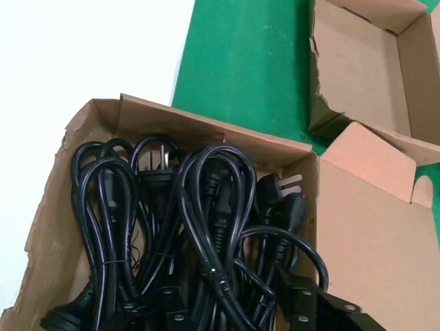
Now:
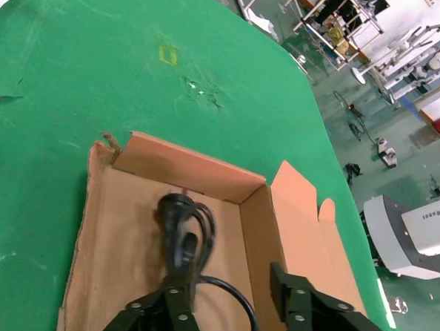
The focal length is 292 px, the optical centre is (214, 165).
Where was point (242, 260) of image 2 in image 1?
[398, 71]
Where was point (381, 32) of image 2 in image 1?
out of view
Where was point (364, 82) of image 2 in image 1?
out of view
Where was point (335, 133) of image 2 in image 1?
out of view
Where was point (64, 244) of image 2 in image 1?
[293, 28]
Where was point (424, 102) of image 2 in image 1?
out of view
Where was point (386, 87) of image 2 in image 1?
out of view
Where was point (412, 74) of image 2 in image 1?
out of view
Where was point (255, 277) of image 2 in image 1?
[408, 81]
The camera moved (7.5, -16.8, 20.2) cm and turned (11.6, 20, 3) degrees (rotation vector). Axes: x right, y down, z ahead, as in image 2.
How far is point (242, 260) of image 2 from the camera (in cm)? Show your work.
Same point in image 1: (398, 71)
Lens distortion: small
With the camera's turn undone = (398, 71) rotated by (-11.6, -20, -3) degrees = (270, 136)
Shift in y = 136 - 260 = -124 px
Pixels from centre = 136 - 165 = -29 px
Depth = (focal length × move down - pixels from centre × move ahead) / shift = (292 × (-16.8) - (-29) × 20.2) / (-124) = (-4905.6 - (-585.8)) / (-124) = -4319.8 / (-124) = 34.8 cm
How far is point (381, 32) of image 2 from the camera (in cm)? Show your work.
Same point in image 1: out of view, so can't triangulate
Depth by eye ≈ 413.2 cm
